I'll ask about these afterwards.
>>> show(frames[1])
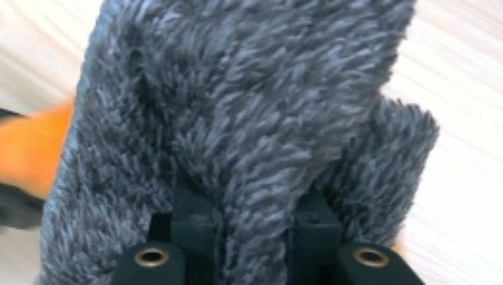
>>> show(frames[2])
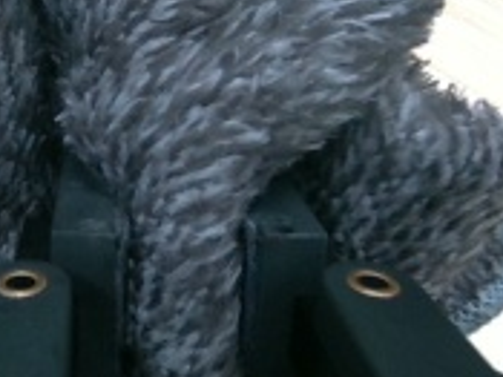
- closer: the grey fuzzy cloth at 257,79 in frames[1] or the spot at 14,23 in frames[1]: the grey fuzzy cloth at 257,79 in frames[1]
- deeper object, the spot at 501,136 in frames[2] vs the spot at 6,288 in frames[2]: the spot at 501,136 in frames[2]
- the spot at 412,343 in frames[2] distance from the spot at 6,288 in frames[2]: 1.7 inches
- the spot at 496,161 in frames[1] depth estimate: 9.2 inches
